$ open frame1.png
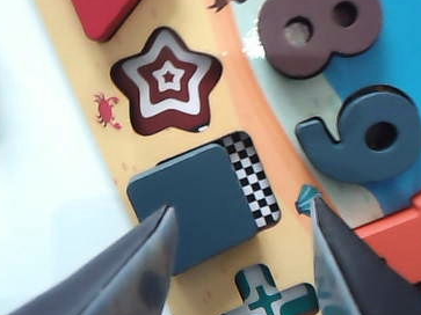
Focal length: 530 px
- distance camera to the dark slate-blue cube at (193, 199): 17 cm
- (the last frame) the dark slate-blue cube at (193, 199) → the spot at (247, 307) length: 5 cm
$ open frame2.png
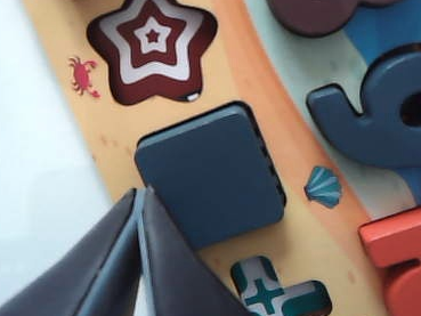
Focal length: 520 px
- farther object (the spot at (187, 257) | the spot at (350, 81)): the spot at (350, 81)
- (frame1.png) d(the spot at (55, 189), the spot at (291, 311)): 9 cm
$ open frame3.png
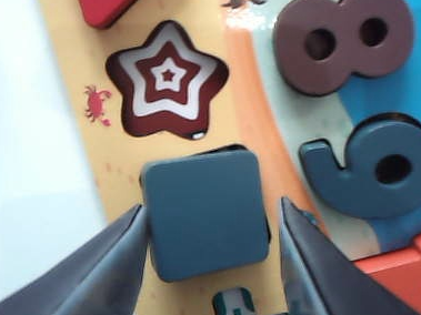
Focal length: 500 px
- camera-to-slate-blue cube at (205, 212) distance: 13 cm
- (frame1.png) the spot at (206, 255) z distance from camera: 17 cm
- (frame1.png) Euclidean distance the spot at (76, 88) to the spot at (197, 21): 5 cm
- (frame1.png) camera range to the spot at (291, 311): 19 cm
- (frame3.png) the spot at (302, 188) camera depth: 15 cm
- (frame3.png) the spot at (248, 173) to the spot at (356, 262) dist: 6 cm
